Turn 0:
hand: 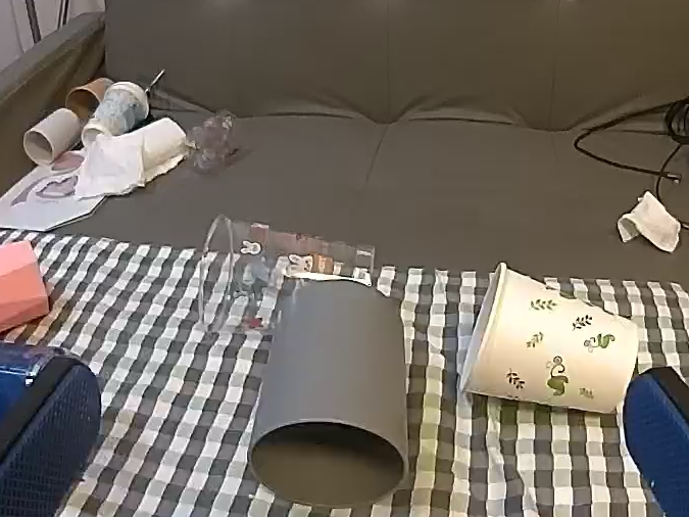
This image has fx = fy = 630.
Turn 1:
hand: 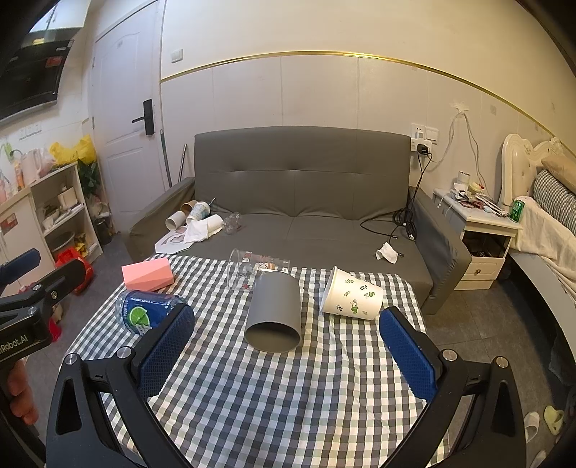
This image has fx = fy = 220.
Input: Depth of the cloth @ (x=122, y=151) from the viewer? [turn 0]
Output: 37.6 inches
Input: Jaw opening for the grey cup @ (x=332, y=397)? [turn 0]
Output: 2.6 inches
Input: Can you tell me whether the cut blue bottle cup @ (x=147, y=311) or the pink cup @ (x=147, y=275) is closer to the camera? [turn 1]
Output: the cut blue bottle cup
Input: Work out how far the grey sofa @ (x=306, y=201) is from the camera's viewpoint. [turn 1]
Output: 42.7 inches
